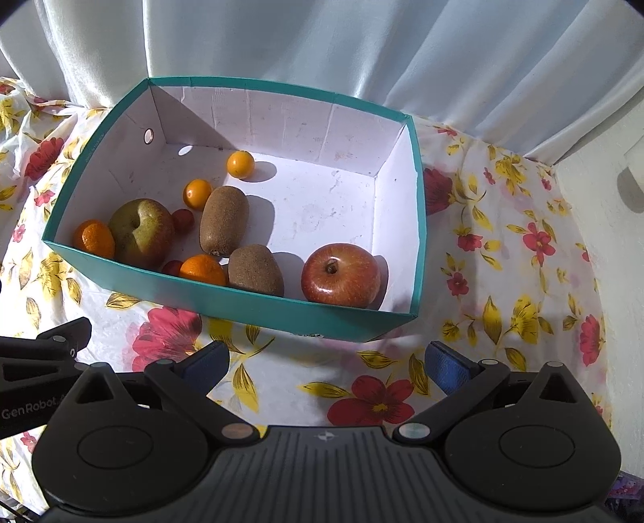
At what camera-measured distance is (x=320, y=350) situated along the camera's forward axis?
0.883ft

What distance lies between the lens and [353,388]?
0.856 feet

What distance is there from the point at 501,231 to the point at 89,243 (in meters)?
0.471

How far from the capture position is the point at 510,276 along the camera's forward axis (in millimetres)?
343

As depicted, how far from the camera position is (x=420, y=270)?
0.657 feet

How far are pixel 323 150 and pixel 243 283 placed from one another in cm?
18.0

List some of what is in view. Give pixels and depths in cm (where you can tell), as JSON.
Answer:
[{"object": "apple", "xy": [341, 274], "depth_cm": 24.5}, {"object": "box", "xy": [258, 308]}]

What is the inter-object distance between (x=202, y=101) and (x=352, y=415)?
349mm

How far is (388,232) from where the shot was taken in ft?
0.936

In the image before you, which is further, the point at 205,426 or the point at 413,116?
the point at 413,116

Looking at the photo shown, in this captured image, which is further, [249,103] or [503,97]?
[503,97]

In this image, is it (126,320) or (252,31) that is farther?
(252,31)

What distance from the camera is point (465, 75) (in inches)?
12.58

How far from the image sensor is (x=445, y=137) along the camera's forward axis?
415 mm

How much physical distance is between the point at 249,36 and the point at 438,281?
37.6 centimetres

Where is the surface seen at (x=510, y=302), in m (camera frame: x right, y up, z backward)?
(0.235, -0.039, -0.329)

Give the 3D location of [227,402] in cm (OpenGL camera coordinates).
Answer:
(-8.6, -11.5, -23.7)

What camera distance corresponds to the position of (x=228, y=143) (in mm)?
323
